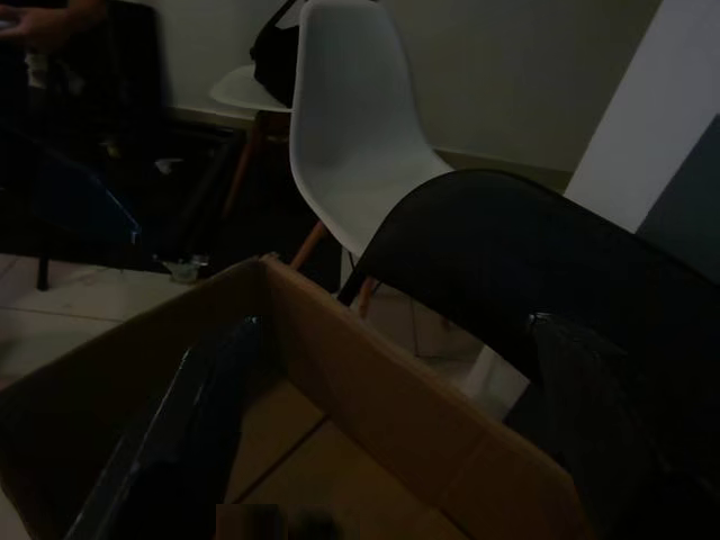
What's the camera's distance to the surface at (167, 311)? Report lengths in millimeters. Number only.
Answer:
395
Give the depth of the surface at (599, 407) relative to the camera. Report lengths in millimeters. Number only.
Answer:
78
Distance from the surface at (646, 462) to the surface at (482, 450)? Report lengths in millimeters. Number only.
Answer:
322
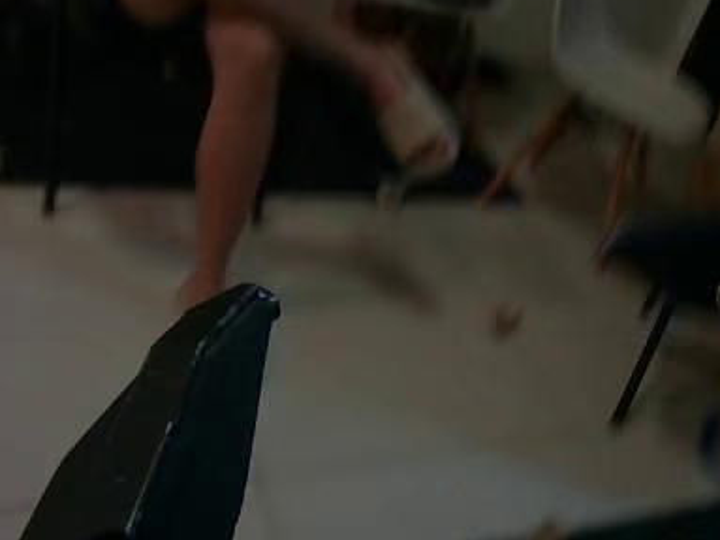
What's the camera's distance to the surface at (168, 426)? Report lengths in millimeters. Number only.
Answer:
79
Give the depth of the surface at (546, 539) relative to the camera. Report lengths in millimeters. Number only.
Answer:
1052
Distance from the surface at (192, 403) to the surface at (243, 215)? Report lengths in millimeters. Number only.
Answer:
1107
